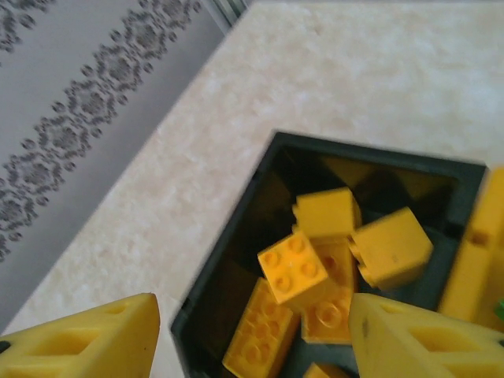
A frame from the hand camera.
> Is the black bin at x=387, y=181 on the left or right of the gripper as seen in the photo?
Right
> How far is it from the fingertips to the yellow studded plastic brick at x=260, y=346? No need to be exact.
13 cm
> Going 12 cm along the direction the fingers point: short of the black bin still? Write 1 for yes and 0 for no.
0
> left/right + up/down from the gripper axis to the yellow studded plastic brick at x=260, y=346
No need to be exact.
Right: 1 cm; down: 11 cm
